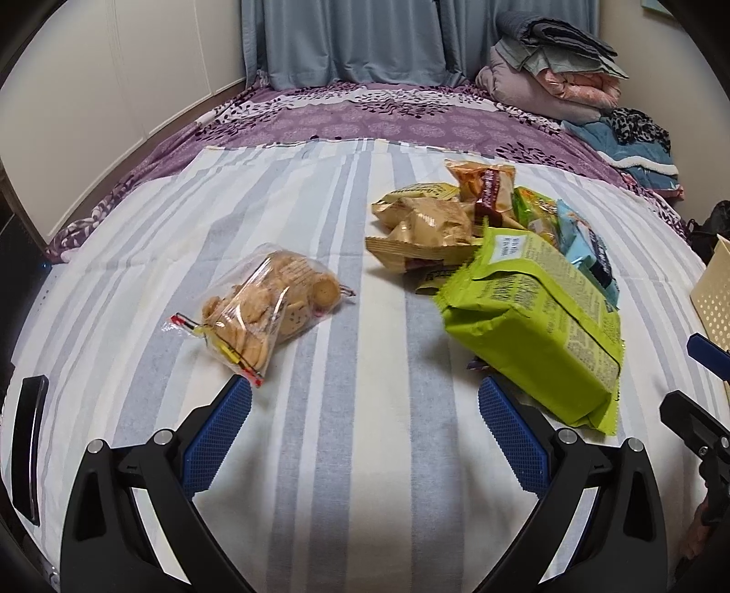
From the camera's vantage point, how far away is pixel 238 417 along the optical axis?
95mm

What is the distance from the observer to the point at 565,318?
4.53 inches

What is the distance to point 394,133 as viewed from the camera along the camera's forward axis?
1.980ft

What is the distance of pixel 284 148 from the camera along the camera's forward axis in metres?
0.554

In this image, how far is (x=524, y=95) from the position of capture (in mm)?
809

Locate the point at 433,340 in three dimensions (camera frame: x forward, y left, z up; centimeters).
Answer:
(17.4, -4.5, -2.6)

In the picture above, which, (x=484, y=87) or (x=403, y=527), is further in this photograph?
(x=484, y=87)

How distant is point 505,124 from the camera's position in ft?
2.376

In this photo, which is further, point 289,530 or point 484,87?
point 484,87

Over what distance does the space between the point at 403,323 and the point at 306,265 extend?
0.073m

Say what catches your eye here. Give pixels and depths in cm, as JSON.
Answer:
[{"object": "purple floral sheet", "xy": [365, 114], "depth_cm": 70.4}, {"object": "green pack", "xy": [539, 328], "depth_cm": 11.0}]

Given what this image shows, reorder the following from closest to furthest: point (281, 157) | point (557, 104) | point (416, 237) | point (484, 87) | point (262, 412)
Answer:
point (262, 412) < point (416, 237) < point (281, 157) < point (557, 104) < point (484, 87)

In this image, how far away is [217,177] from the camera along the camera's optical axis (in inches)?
15.21

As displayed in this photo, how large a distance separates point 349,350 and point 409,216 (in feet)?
0.316

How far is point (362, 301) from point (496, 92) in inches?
50.51

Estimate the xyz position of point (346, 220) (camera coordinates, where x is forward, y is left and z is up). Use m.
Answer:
(0.261, 0.015, 0.076)

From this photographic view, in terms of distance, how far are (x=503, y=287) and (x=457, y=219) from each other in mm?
83

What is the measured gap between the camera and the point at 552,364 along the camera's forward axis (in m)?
0.113
